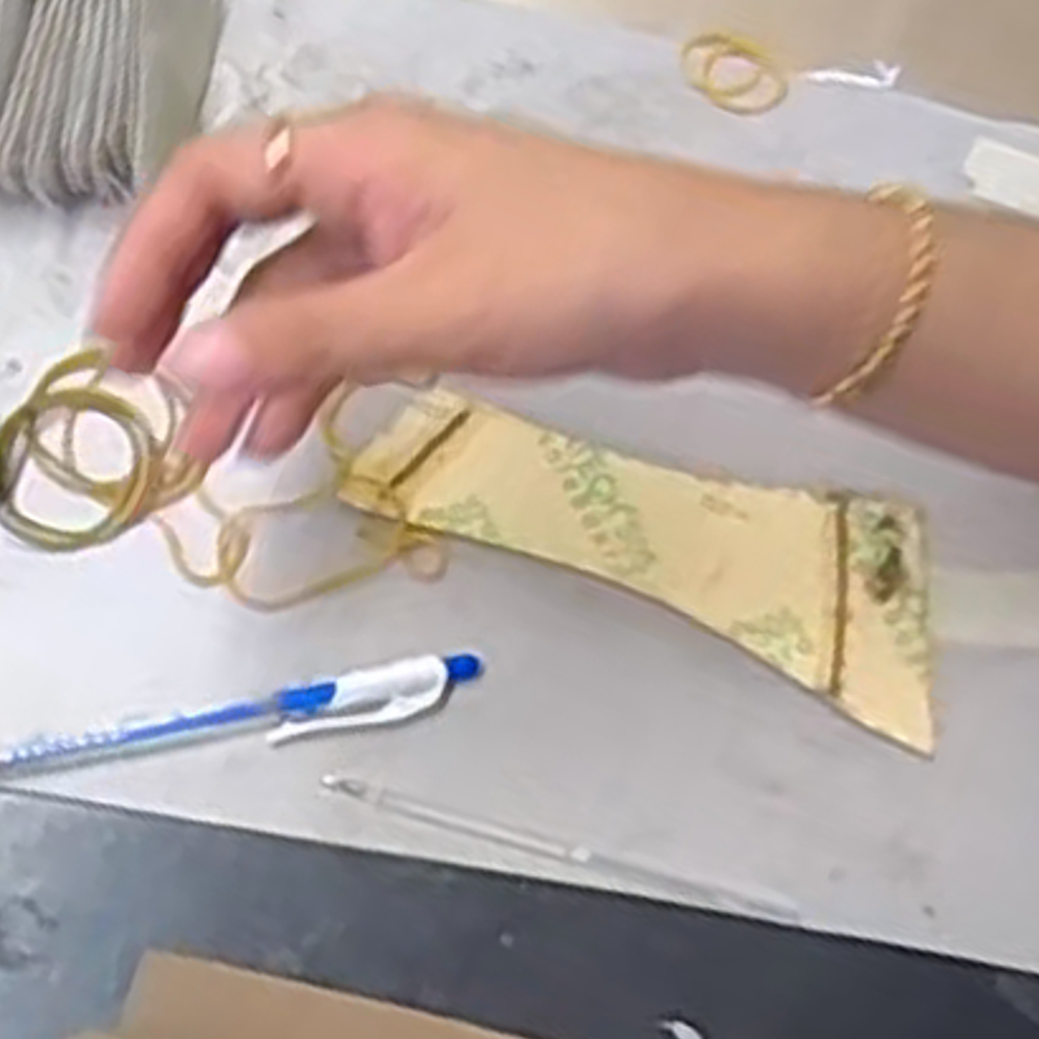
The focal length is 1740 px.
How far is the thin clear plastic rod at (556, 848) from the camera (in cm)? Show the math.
Edges: (321, 784), (797, 916)
Real size: about 12.4 cm
Size in pixels = sqrt((797 - 321)^2 + (916 - 784)^2) = 494 px
Depth = focal length * real size / size in pixels = 1740 * 12.4 / 494 = 43.7 cm
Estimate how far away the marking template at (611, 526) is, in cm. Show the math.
Edges: (343, 457), (935, 713)
Real size: about 17.4 cm
Size in pixels = sqrt((935 - 343)^2 + (713 - 457)^2) = 645 px
Depth = focal length * real size / size in pixels = 1740 * 17.4 / 645 = 46.9 cm
